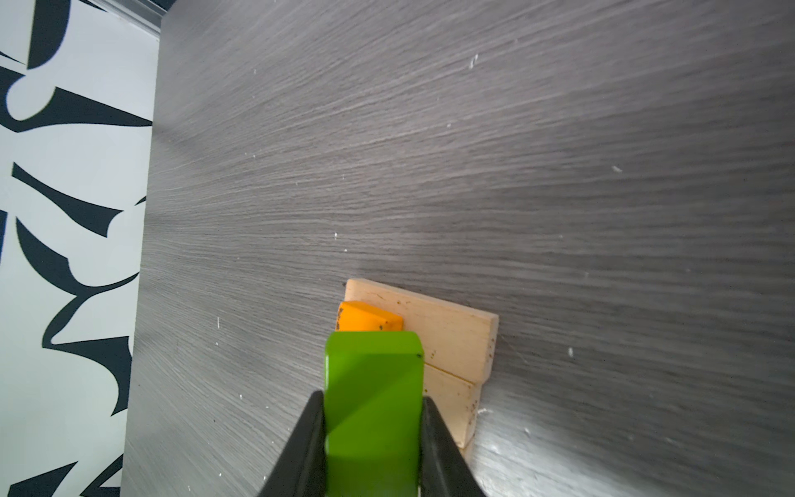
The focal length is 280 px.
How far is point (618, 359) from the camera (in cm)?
9.3
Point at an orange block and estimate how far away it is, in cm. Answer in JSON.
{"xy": [367, 317], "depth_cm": 12.1}
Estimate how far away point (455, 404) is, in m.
0.108
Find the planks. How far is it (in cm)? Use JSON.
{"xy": [448, 336], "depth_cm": 11.2}
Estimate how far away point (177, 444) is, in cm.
28.1
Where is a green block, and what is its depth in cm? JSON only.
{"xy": [373, 377], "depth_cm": 8.0}
